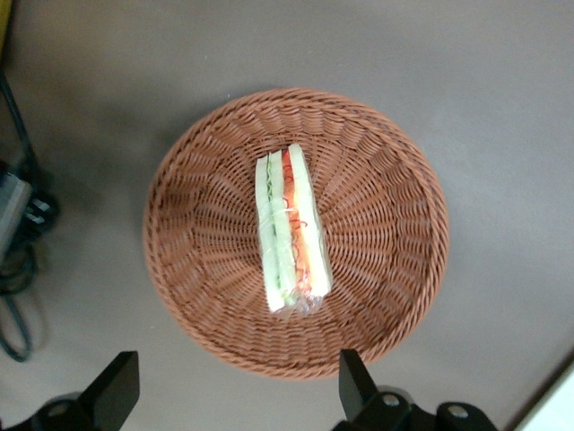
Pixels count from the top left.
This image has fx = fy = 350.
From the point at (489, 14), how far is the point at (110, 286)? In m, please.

0.50 metres

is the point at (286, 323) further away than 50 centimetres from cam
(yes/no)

no

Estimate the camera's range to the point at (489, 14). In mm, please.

322 millimetres

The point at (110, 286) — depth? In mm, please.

419 millimetres

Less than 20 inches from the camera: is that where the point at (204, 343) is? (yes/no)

yes

